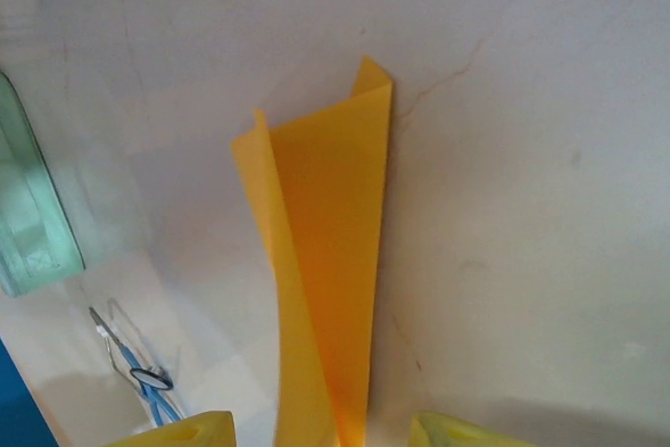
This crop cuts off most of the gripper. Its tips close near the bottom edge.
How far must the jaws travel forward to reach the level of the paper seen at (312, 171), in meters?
0.071 meters
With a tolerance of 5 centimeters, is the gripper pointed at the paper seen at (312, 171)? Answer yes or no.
yes
